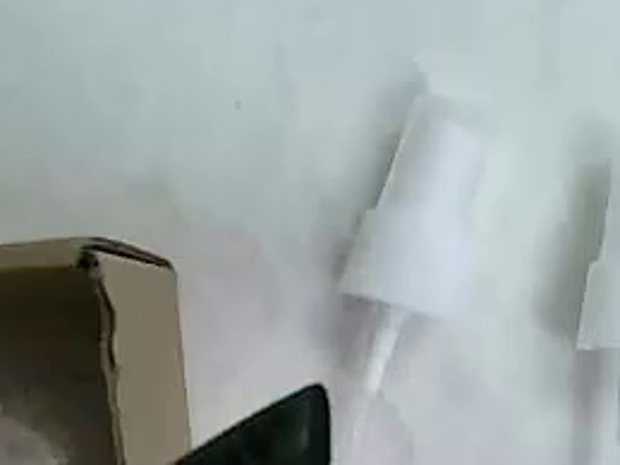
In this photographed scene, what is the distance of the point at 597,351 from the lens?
0.725ft

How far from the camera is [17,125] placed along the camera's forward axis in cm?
25.1

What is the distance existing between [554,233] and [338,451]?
2.57 inches

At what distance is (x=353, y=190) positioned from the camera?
236mm

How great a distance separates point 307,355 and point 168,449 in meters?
0.037

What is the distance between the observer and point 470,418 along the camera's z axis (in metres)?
0.222

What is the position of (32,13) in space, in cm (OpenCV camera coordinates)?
(-6.3, -4.9, 25.6)

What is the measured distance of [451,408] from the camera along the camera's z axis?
0.731 feet

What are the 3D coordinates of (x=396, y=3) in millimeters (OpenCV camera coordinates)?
(19, -51, 243)

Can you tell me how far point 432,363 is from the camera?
0.225 meters

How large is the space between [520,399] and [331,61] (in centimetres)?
8.5

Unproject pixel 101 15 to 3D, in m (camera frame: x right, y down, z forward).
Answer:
(-0.047, -0.049, 0.253)

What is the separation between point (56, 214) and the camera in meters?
0.246

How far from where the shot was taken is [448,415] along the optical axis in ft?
0.730

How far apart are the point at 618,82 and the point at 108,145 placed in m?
0.113

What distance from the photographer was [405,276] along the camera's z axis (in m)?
0.217

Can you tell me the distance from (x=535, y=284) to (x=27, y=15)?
0.426ft
